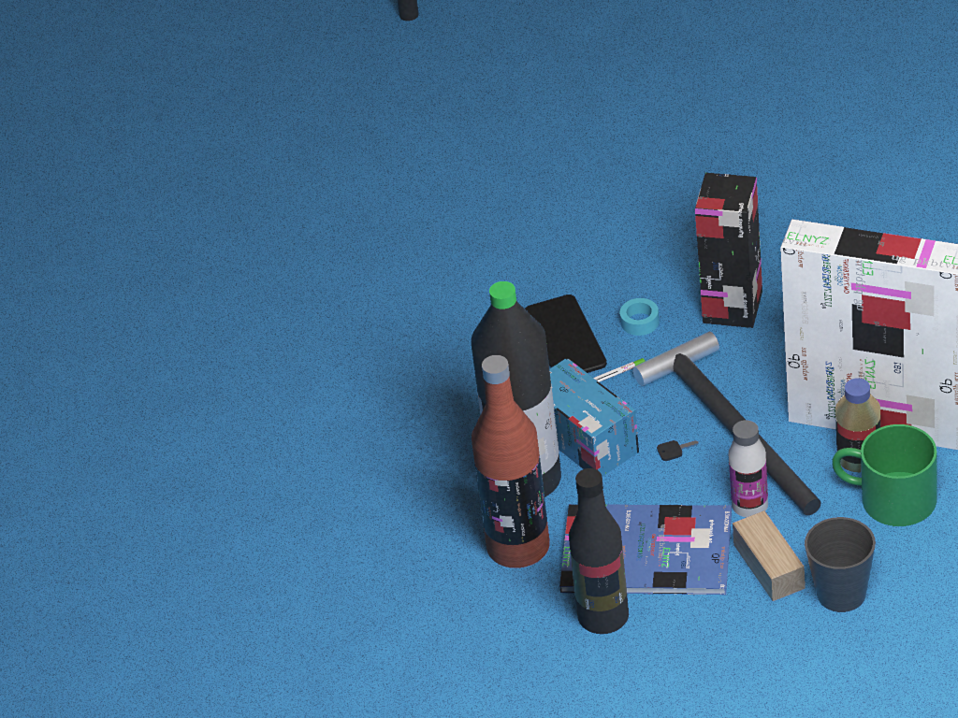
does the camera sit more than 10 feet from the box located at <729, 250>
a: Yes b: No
a
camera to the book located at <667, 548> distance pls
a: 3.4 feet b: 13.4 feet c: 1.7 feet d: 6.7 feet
b
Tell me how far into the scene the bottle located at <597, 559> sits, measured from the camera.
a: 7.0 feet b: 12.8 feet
b
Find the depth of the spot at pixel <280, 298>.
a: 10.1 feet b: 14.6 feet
b
